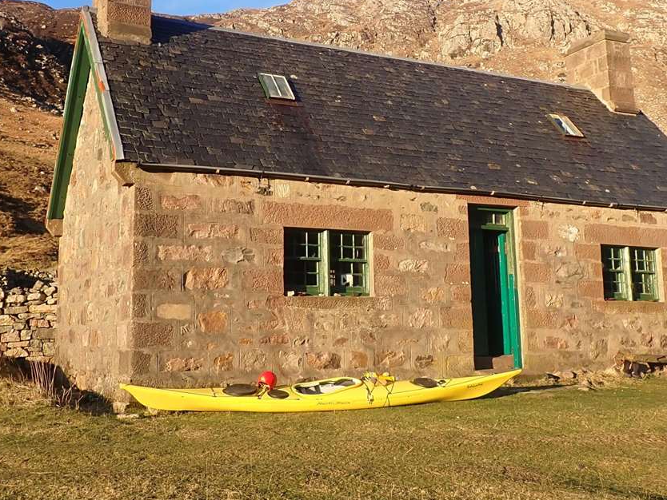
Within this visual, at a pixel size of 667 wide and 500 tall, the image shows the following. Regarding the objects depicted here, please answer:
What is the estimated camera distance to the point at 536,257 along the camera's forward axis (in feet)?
48.9

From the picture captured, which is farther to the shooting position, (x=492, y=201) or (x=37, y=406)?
(x=492, y=201)

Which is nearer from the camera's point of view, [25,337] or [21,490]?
[21,490]

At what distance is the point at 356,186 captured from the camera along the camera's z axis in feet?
43.4

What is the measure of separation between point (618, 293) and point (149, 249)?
369 inches

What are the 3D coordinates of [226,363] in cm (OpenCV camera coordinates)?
(-153, 161, 1188)

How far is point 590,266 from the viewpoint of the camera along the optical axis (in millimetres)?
15468

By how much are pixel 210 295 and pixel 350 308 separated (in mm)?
2306

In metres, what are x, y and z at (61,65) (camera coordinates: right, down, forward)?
(-19.18, -13.08, 56.96)

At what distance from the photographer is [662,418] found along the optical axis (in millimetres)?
10757

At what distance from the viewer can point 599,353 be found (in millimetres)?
15375

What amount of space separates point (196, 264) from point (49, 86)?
1753 inches

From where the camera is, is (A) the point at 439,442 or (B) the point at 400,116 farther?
(B) the point at 400,116

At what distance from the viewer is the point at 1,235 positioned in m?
26.0

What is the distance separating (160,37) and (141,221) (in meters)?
4.69

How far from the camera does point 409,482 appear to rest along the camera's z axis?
7.13m

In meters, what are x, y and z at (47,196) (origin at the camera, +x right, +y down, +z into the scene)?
(-10.49, -2.00, 29.97)

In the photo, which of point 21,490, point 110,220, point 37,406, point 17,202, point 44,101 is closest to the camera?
point 21,490

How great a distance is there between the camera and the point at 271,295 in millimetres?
12289

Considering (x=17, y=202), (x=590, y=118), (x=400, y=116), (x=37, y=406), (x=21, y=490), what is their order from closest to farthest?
(x=21, y=490), (x=37, y=406), (x=400, y=116), (x=590, y=118), (x=17, y=202)

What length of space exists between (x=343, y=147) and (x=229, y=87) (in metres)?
2.28

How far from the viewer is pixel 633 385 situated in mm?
14232

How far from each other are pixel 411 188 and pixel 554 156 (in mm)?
4308
